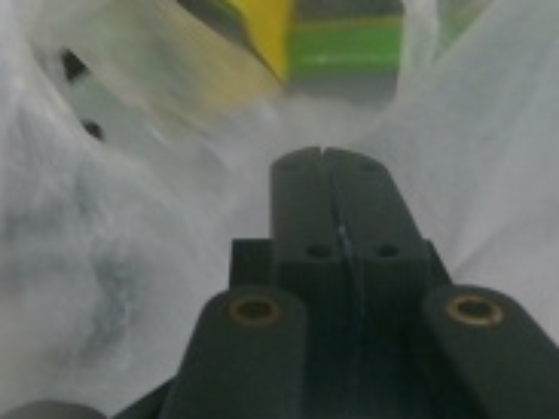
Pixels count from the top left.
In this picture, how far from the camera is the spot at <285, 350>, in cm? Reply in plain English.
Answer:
Maybe 6.7 cm.
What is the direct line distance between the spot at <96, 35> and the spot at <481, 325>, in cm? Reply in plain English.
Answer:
Straight line: 14.0 cm.
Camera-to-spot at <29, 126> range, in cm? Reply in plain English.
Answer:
Roughly 16.8 cm from the viewpoint.
